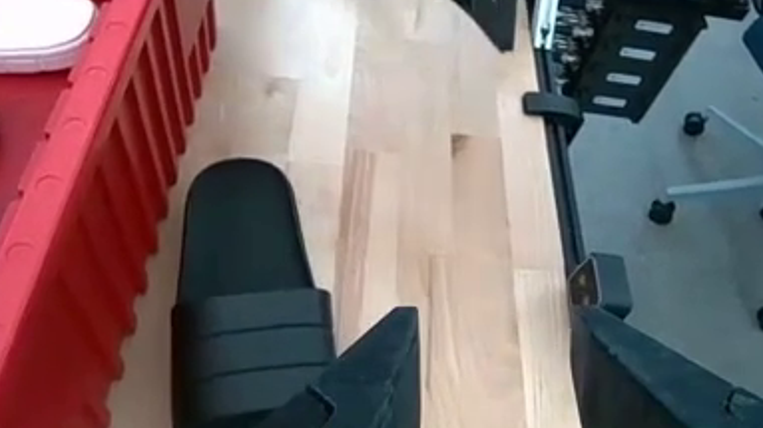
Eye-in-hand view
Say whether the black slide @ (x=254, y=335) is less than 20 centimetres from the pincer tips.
No
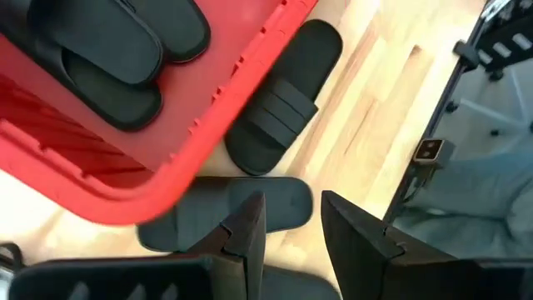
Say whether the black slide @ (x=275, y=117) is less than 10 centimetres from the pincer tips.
No
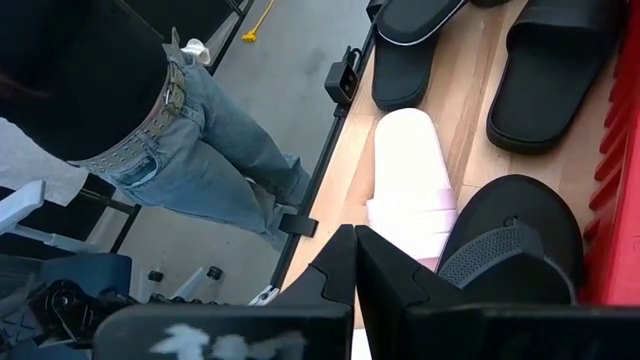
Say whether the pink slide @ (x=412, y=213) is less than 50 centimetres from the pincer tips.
Yes
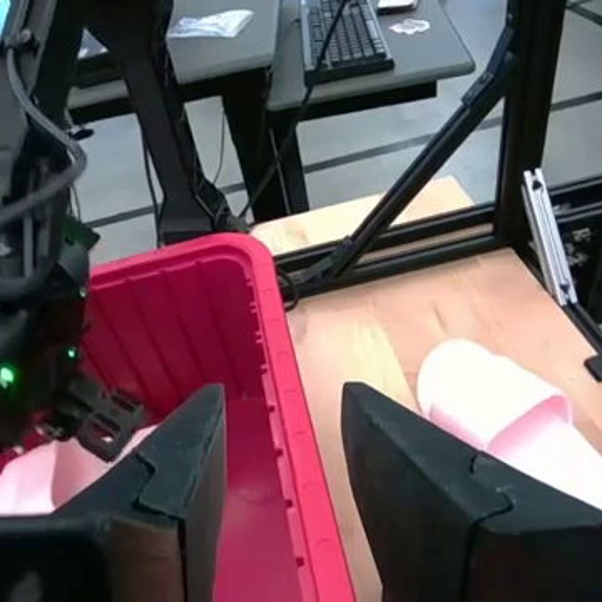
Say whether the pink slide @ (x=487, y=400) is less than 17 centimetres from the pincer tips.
No
